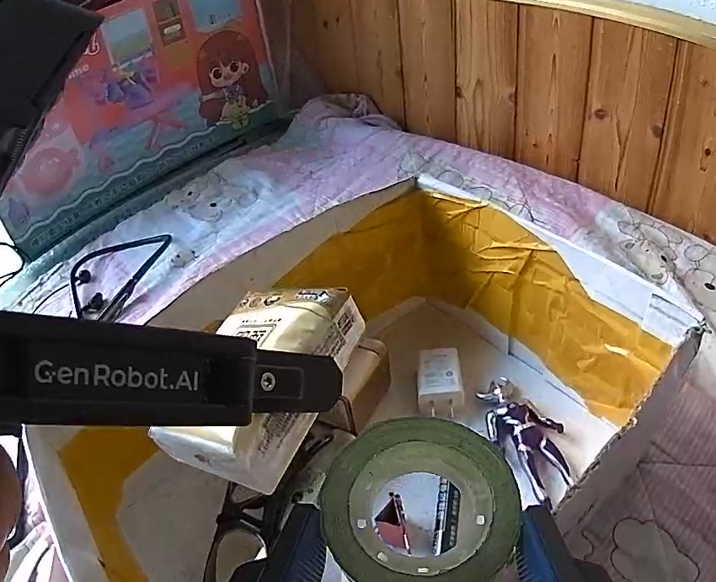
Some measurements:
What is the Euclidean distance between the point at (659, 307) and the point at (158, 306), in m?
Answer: 0.431 m
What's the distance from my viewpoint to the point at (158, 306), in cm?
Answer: 48.6 cm
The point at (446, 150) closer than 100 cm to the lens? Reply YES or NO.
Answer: YES
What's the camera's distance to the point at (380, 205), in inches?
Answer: 14.2 in
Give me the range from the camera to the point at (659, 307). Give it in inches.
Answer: 9.5 in
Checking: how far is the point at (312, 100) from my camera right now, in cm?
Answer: 75.6 cm
